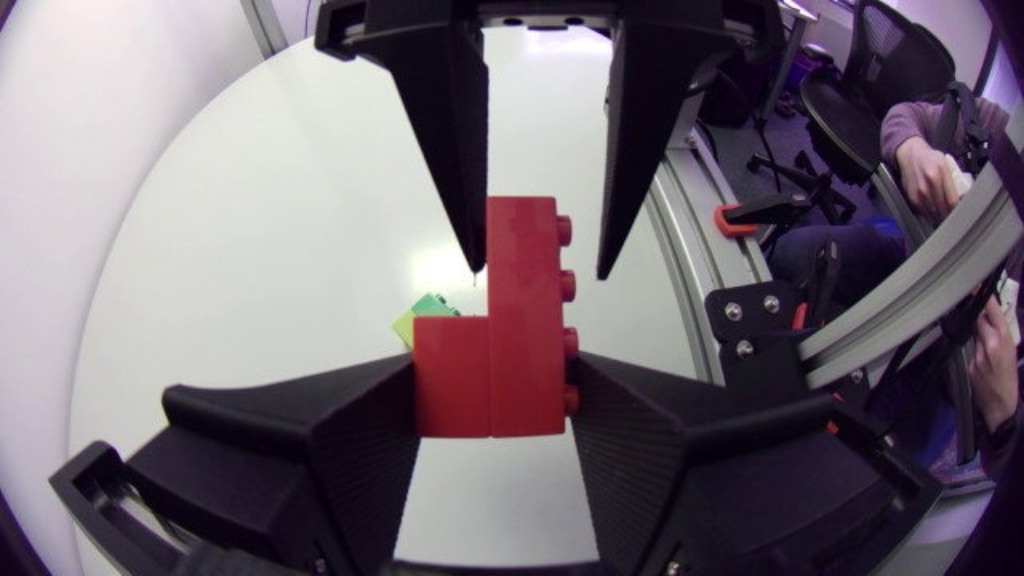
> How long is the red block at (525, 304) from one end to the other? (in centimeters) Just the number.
5.7
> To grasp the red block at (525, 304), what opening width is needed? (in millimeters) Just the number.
17
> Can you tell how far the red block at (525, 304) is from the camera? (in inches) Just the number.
3.3
